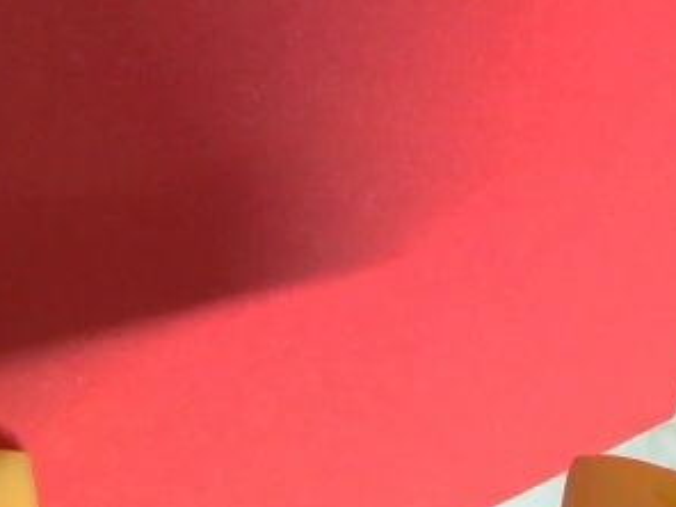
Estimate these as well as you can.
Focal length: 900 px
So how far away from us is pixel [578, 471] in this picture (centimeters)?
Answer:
9.2 centimeters
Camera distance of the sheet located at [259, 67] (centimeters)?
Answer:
8.8 centimeters
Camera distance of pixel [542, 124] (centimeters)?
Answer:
12.2 centimeters
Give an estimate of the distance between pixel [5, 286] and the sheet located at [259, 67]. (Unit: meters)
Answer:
0.032 meters
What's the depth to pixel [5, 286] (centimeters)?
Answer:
8.2 centimeters
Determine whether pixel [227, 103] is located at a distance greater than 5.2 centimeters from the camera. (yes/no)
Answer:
yes
